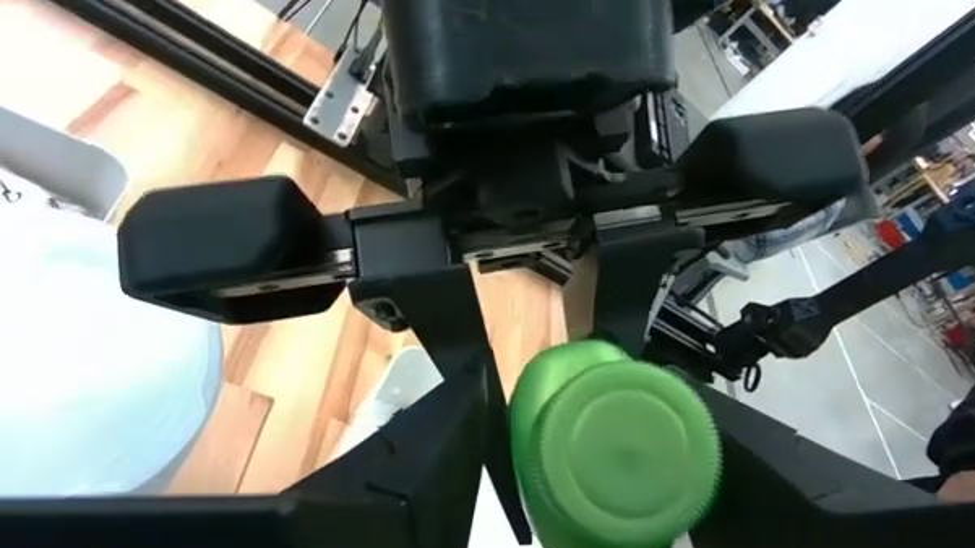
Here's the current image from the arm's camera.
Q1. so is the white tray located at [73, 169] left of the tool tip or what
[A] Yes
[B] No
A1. A

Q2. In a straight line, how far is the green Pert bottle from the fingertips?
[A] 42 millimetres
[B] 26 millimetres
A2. A

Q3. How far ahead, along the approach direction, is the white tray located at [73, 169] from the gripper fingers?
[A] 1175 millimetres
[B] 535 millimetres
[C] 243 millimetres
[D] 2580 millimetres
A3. C

